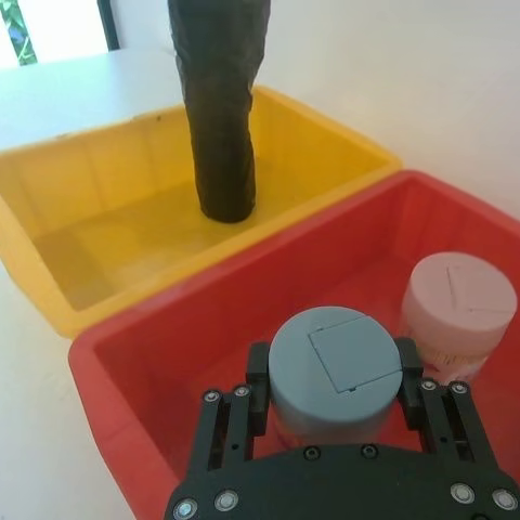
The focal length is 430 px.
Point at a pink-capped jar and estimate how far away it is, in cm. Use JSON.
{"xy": [457, 303], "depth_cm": 19.4}
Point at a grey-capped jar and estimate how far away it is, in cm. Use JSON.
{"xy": [335, 363], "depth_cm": 16.3}
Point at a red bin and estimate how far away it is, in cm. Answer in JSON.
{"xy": [161, 417], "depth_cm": 22.8}
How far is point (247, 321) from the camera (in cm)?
25.3
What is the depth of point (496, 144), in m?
0.32
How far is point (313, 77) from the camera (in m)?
0.42
